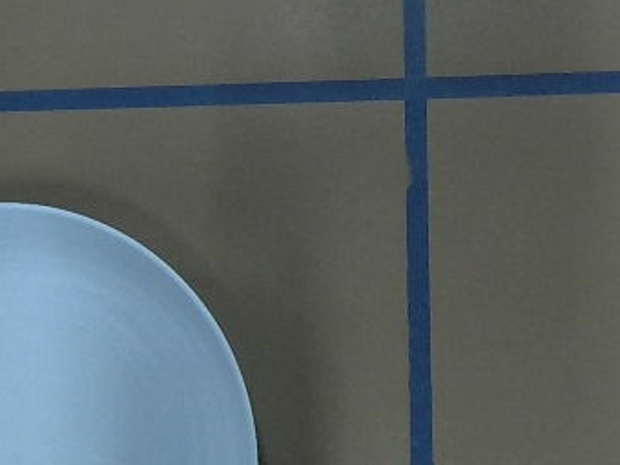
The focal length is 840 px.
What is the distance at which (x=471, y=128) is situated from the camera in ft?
1.258

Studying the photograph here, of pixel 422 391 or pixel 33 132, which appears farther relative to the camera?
pixel 33 132

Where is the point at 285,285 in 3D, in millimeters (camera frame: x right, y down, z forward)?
(-11, 24, 386)

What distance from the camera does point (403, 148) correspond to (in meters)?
0.386

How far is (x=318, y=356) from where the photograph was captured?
0.382 meters

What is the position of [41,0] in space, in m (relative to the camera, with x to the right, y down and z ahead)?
(-0.129, -0.112, 0.409)

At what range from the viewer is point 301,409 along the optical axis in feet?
1.250

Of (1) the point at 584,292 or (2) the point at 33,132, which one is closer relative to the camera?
(1) the point at 584,292

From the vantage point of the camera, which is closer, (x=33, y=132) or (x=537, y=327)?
(x=537, y=327)

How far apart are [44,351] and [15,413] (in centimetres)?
3.1

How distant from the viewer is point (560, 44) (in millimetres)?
383

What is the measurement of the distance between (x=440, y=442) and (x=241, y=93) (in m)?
0.183

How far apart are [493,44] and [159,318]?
197mm

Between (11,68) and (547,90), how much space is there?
0.253m

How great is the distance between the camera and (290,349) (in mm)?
384

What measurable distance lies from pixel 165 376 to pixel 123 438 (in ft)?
0.113

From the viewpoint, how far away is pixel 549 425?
368mm

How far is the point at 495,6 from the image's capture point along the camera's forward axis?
387 millimetres

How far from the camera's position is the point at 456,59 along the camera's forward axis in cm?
38.7

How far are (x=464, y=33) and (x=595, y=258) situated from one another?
0.118 meters

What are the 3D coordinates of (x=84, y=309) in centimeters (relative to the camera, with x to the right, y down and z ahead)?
(-10.3, 3.5, 39.1)
